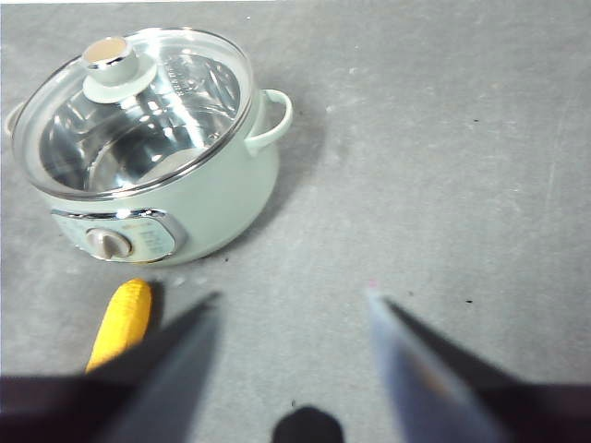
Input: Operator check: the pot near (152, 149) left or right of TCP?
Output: left
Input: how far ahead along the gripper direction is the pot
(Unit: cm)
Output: 37.4
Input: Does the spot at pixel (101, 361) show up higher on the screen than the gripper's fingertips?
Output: no
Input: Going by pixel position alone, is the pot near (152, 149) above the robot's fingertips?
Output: yes
